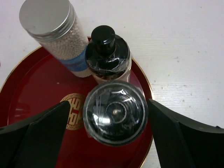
**Question:** how far do I still have to push forward to be even with the black-topped bottle at <106, 52>
Round it.
**Answer:** 4cm

**Question:** how far forward must the claw go to be level with the white blue-banded cylinder at <47, 21>
Round it.
**Answer:** 6cm

**Question:** The gripper needs to line up with the white blue-banded cylinder at <47, 21>; what side-to-side move does that take? Round it.
**Answer:** left 6cm

